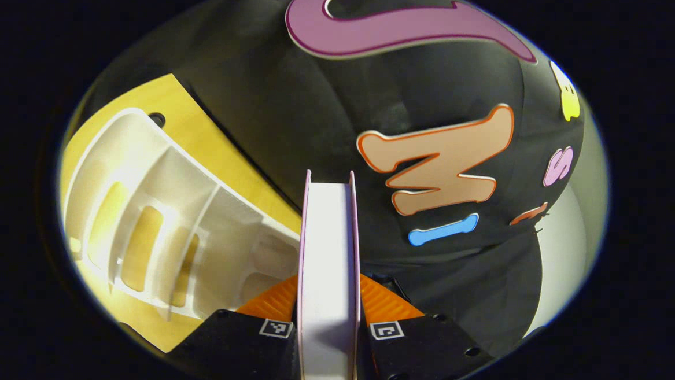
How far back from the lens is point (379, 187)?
Around 39.8 cm.
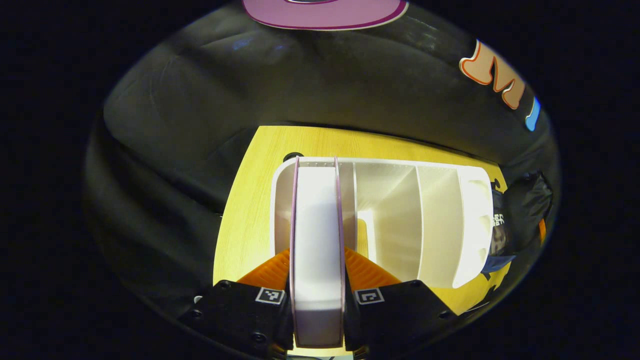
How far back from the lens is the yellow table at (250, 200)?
Around 32.9 cm.
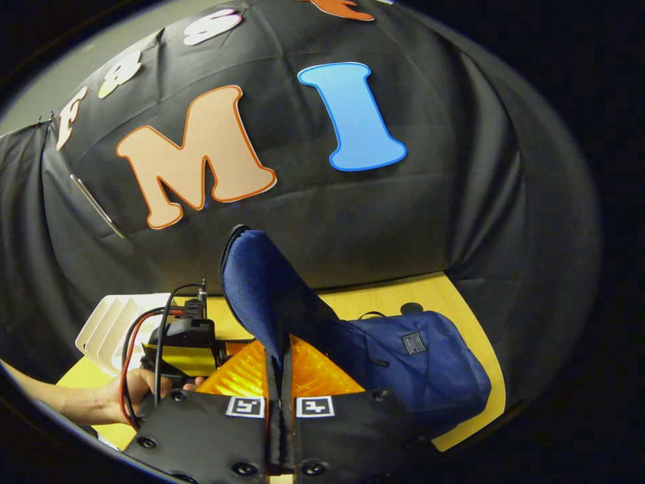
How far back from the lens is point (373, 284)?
Around 58.6 cm.
